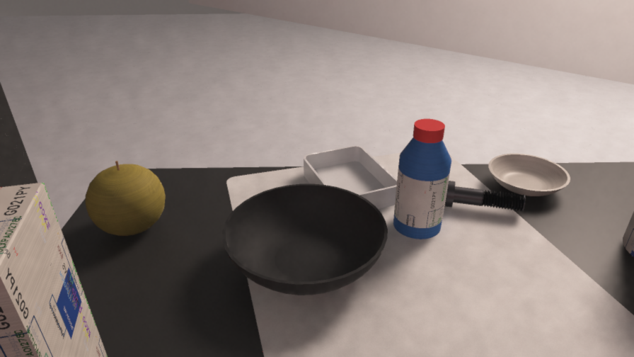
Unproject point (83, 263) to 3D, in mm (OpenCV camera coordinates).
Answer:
(-237, 86, 466)

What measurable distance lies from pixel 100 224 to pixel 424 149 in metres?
0.337

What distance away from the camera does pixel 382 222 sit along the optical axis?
0.449 metres

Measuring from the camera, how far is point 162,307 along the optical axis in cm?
41.3

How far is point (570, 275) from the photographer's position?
444mm

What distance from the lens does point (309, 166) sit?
58.1cm

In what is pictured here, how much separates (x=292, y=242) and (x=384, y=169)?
16.1cm

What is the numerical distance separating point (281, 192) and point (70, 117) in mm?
2250

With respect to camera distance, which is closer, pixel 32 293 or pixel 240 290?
pixel 32 293

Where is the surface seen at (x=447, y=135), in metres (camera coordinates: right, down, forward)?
(0.611, -0.200, 2.142)

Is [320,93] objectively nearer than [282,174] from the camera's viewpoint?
No

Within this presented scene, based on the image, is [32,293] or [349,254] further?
[349,254]

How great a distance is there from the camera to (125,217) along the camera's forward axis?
1.526ft

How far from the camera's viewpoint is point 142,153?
2012mm

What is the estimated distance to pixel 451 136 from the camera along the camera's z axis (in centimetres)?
213.5

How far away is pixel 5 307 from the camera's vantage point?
0.599 feet

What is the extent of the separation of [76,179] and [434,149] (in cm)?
174.1

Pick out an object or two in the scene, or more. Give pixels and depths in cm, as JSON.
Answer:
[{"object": "bolt", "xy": [483, 197], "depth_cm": 52.5}, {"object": "bowl", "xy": [305, 238], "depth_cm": 49.0}, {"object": "bottle", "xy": [422, 181], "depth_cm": 45.7}]
